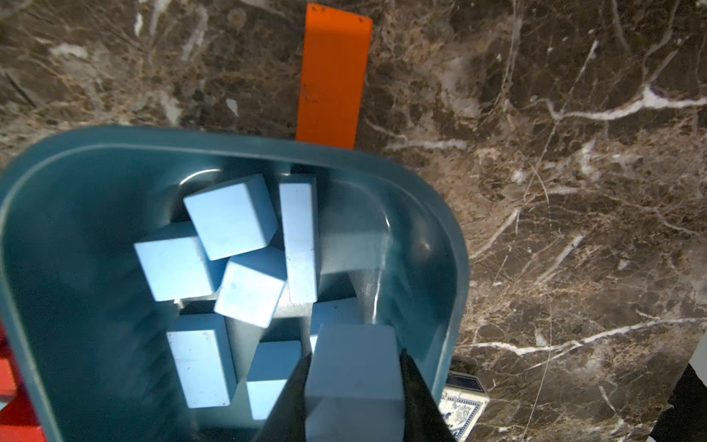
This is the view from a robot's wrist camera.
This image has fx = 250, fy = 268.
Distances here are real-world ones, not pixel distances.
Checking: how far is point x=96, y=423 from point x=299, y=244?
Answer:
12.8 cm
I need to know if point x=585, y=300 is closer than 40 cm to the camera. Yes or no?
Answer:
yes
Can you tell how far point x=387, y=55 is from the camera?
Answer:
12.7 cm
Which is farther out, point x=466, y=64 or point x=86, y=222?
Answer:
point x=466, y=64
Give me the depth of point x=240, y=43.
Answer:
12.0 cm
Checking: how far is point x=299, y=244 from my camera right now?
Answer:
12.2 cm
Less than 20 cm between the lens and point x=96, y=423? Yes or no?
Answer:
yes
